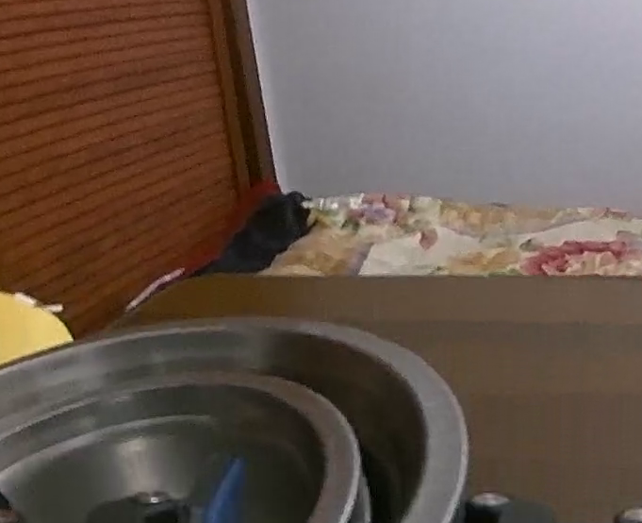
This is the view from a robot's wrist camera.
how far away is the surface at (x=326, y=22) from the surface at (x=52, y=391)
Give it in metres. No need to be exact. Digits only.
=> 2.3
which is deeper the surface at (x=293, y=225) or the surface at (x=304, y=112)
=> surface at (x=304, y=112)
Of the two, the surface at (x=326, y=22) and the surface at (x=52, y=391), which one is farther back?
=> surface at (x=326, y=22)
